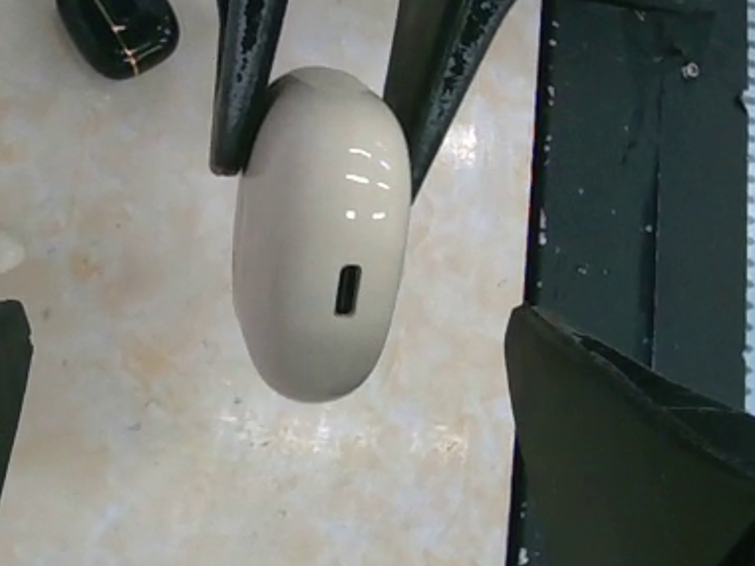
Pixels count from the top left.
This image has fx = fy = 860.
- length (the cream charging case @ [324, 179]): 5.2 centimeters
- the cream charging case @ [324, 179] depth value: 12.4 centimeters
